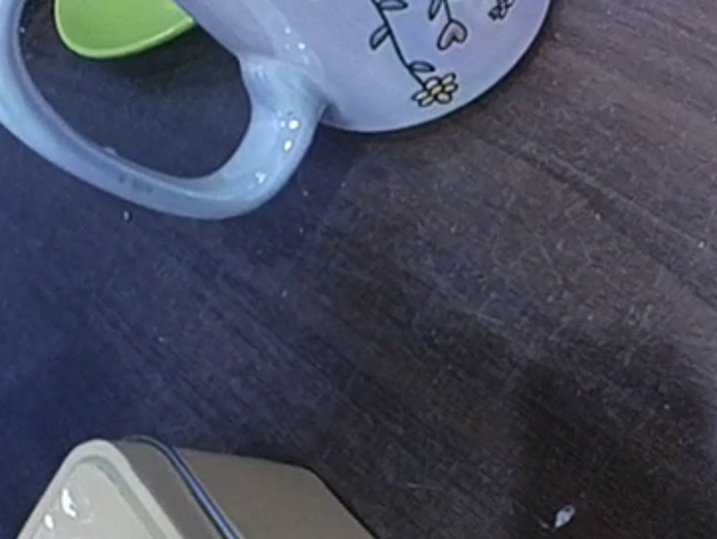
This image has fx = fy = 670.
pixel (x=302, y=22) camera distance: 13.0 centimeters
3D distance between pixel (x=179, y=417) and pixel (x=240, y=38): 10.5 centimeters
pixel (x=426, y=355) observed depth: 15.5 centimeters
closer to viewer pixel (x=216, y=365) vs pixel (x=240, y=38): pixel (x=240, y=38)
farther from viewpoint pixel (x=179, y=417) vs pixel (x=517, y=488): pixel (x=179, y=417)
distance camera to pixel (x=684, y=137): 14.2 centimeters
